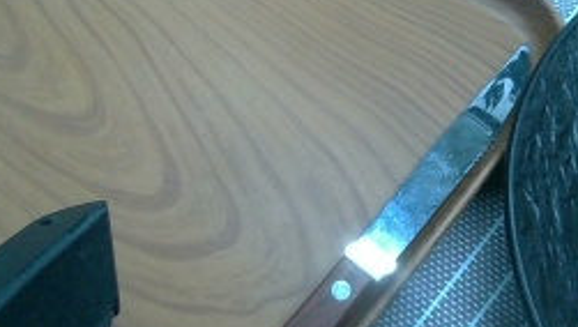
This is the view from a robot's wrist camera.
camera to the surface at (219,194) longer than camera to the wood-handled steel knife located at (364,268)? Return a boolean.
true
Camera-wise, the surface at (576,157) or the surface at (86,134), which is closer?
the surface at (576,157)
What's the difference between how far the surface at (54,74) is and how far the surface at (487,312) is from the camera in cm?
5.4 cm
